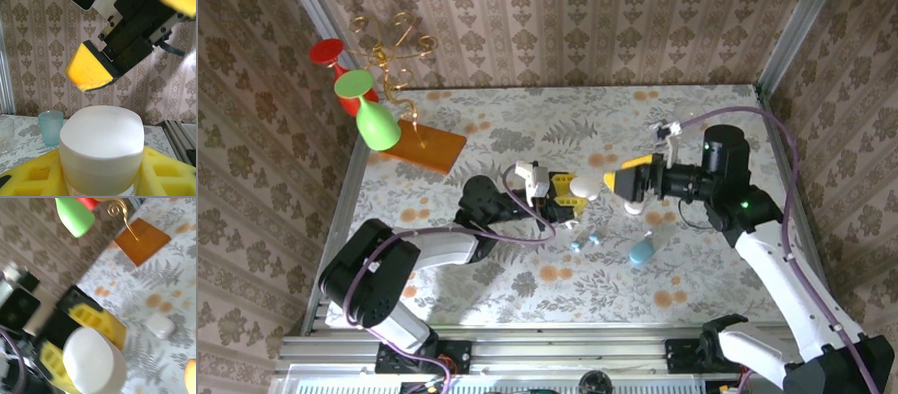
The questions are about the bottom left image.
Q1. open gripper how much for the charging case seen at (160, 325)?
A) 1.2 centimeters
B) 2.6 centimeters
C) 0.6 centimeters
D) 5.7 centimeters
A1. D

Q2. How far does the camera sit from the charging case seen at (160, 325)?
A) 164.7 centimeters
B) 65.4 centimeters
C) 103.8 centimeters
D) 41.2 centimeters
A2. D

